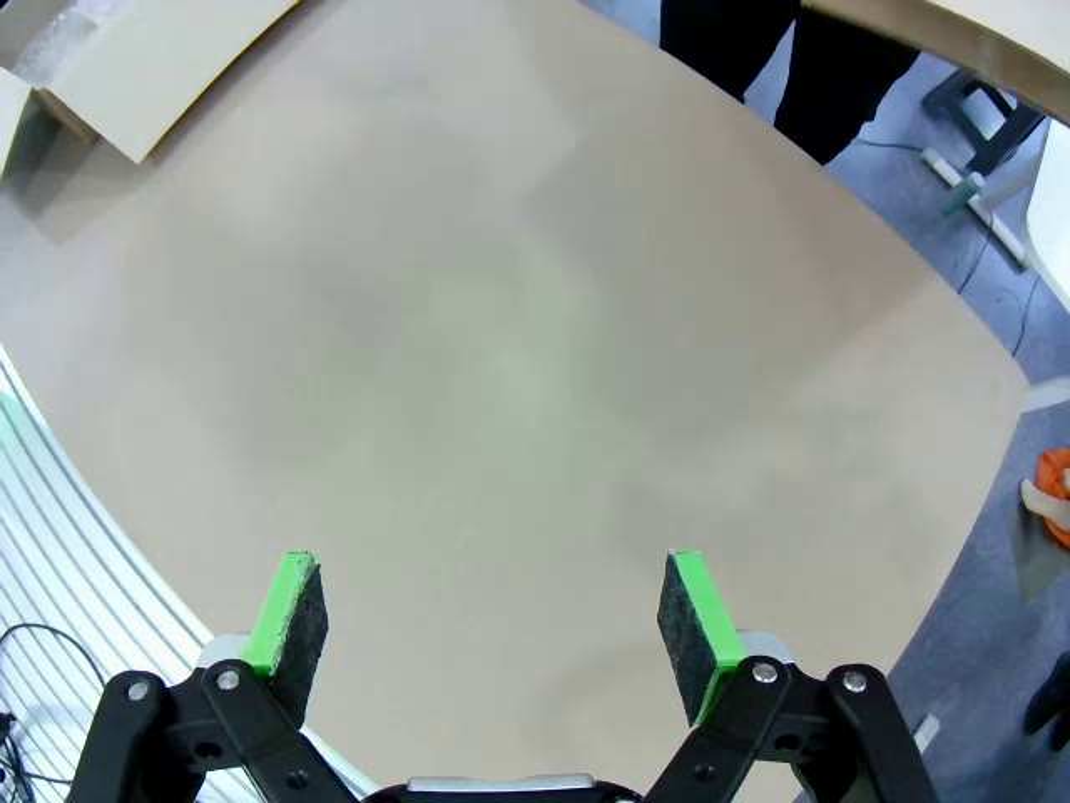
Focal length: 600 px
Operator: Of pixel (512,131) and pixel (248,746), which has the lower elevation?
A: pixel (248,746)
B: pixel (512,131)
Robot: B
